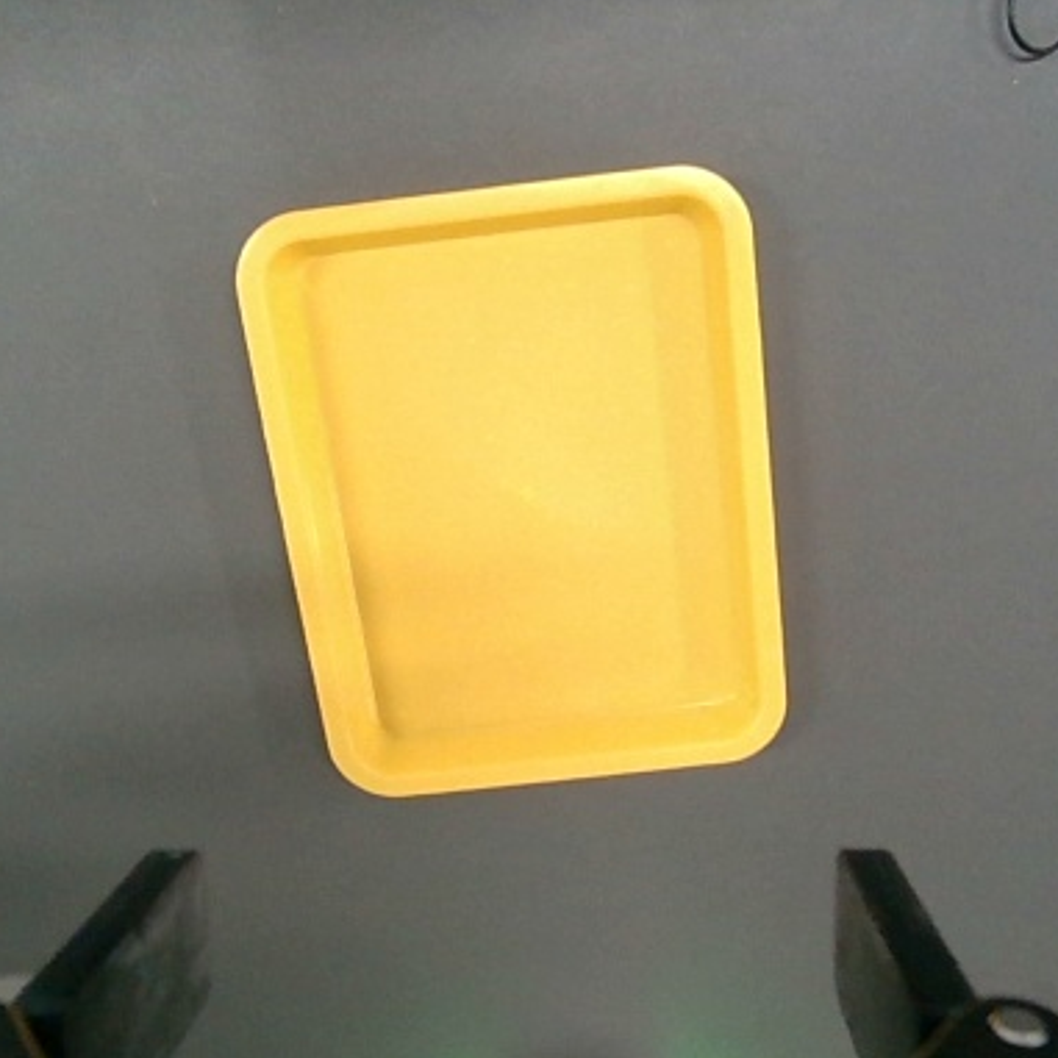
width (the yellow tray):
26.8 cm
